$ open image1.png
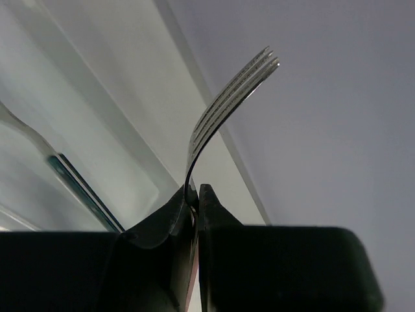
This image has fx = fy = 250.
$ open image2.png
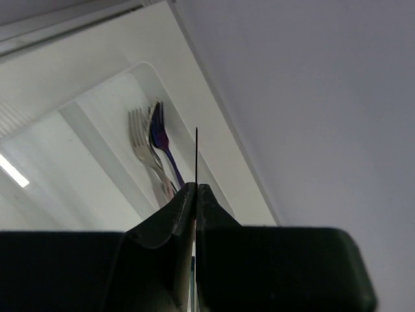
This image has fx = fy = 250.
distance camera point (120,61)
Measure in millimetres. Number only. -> 295
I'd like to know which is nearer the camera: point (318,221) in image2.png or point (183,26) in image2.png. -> point (183,26) in image2.png
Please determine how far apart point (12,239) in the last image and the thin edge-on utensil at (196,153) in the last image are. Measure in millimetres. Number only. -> 322
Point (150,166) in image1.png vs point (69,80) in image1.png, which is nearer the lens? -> point (69,80) in image1.png
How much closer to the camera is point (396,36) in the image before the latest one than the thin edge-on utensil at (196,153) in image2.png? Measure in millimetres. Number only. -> 143
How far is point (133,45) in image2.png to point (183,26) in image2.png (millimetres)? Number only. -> 117
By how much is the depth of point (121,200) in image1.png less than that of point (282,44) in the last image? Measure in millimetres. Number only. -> 95
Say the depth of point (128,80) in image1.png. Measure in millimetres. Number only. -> 254
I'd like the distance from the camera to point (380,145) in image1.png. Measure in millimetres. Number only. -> 305
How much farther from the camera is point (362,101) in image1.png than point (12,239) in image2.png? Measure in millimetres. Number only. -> 237
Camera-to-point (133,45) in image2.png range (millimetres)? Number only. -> 312
